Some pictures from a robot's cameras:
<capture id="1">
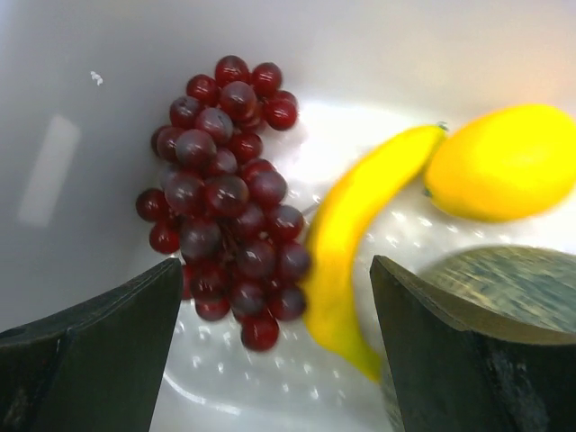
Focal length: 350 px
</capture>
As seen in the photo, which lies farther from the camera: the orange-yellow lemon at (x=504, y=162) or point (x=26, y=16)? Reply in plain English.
The orange-yellow lemon at (x=504, y=162) is deeper.
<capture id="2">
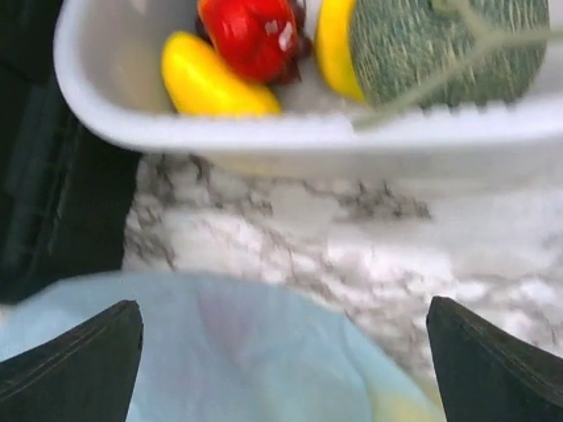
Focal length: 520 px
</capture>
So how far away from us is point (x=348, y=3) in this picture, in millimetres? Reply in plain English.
It's 391 mm away.
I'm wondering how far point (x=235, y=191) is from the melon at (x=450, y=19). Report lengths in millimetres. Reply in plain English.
It's about 210 mm.
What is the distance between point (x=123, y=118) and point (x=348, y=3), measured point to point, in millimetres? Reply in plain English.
It's about 200 mm.
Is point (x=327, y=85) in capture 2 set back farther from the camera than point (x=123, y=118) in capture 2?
Yes.
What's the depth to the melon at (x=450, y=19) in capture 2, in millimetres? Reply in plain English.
Somewhere near 279 mm.
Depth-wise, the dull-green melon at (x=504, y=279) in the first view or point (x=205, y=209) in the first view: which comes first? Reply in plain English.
The dull-green melon at (x=504, y=279) in the first view.
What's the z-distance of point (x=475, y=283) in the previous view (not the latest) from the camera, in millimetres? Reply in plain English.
The camera is 137 mm from point (x=475, y=283) in the previous view (not the latest).
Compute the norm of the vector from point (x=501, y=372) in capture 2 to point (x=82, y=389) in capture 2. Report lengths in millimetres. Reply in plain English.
Somewhere around 84 mm.
